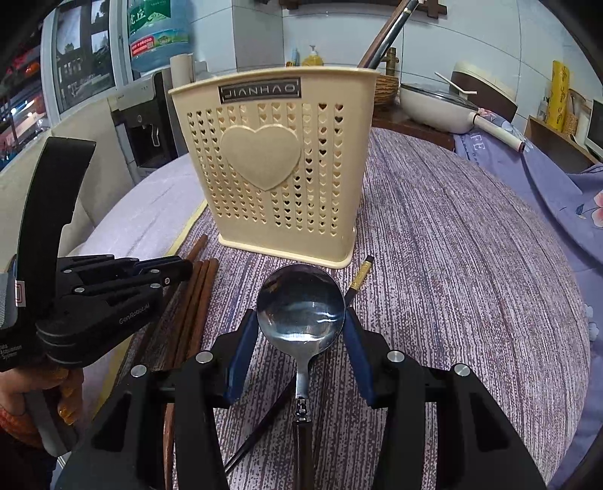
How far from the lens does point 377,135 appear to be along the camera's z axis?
0.45m

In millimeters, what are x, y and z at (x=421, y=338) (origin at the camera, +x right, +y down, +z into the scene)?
(89, 62, 146)

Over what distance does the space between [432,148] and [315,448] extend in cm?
55.7

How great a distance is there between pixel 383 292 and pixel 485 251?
149 mm

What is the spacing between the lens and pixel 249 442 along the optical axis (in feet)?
0.33

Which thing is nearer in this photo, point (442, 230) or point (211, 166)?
point (211, 166)

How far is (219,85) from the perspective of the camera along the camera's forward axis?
0.347 feet

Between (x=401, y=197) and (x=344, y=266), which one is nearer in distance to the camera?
(x=344, y=266)

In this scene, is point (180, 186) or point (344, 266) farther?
point (180, 186)

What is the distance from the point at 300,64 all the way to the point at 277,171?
1.11 meters

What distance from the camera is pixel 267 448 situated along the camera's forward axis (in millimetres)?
100

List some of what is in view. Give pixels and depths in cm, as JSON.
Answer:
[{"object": "cream utensil holder", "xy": [274, 169], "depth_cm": 14.4}, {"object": "metal spoon", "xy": [301, 305], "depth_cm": 10.6}, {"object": "black chopstick", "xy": [358, 283], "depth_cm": 18.0}, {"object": "white pan", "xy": [433, 105], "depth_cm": 48.7}]

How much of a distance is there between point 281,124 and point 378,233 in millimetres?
151

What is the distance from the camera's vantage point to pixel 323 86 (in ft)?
0.31

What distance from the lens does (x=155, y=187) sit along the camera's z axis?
12.83 inches

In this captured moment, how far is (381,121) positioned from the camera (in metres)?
0.58

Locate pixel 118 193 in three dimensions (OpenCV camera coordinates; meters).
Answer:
(-0.854, -0.280, 0.802)

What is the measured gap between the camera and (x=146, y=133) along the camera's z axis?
2.289 feet
